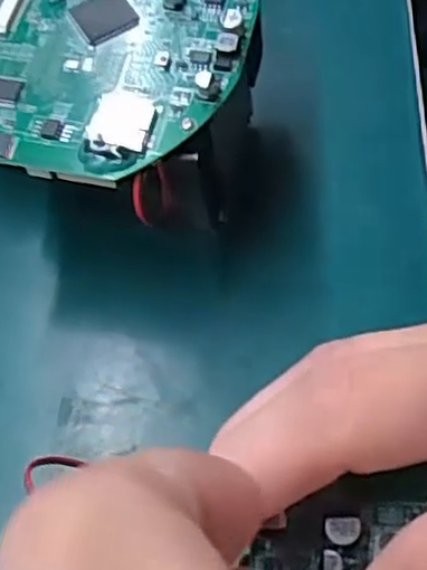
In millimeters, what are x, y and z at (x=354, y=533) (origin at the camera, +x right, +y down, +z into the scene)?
(25, 44, 144)

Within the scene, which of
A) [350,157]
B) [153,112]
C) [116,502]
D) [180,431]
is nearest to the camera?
[116,502]

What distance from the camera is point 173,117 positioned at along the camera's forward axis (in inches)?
7.56

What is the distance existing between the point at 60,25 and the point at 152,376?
0.334ft

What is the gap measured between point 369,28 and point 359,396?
0.649ft

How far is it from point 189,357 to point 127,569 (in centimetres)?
17.0

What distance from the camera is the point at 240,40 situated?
19.7cm

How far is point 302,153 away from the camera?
26.6cm

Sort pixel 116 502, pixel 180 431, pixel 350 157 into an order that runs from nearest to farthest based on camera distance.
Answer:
pixel 116 502 → pixel 180 431 → pixel 350 157

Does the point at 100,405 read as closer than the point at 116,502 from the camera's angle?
No

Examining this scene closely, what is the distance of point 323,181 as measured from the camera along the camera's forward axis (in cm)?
26.4

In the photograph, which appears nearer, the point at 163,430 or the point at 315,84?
the point at 163,430

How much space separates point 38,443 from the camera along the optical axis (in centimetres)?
23.4

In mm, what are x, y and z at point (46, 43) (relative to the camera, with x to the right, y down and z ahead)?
(-44, -63, 207)

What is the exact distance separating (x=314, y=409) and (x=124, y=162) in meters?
0.086

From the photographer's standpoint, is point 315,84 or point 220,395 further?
point 315,84

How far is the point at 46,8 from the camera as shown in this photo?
0.211 metres

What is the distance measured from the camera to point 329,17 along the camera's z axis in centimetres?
28.7

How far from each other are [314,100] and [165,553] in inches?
8.89

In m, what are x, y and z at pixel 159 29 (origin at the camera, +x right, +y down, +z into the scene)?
(-0.014, -0.066, 0.203)

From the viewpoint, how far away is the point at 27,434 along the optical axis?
23.5 centimetres

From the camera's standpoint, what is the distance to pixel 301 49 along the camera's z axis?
0.281 m
